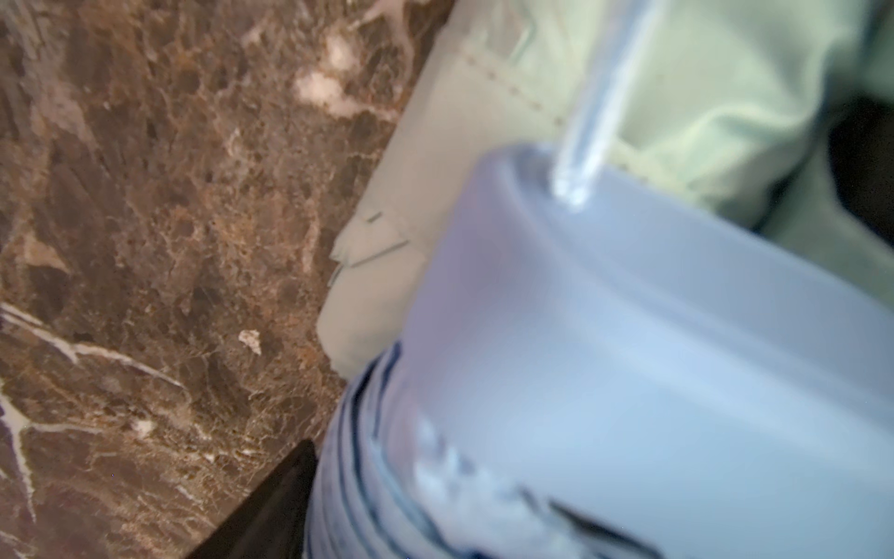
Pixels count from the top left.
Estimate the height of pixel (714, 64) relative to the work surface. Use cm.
2.4
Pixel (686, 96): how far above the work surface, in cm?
2.5
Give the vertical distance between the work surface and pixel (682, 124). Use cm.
2.5
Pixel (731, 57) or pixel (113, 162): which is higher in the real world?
pixel (731, 57)
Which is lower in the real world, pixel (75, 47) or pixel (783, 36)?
pixel (75, 47)
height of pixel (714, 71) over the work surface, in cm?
2.4
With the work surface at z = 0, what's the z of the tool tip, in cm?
2.6
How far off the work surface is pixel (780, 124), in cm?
2.3
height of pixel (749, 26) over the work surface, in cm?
2.3
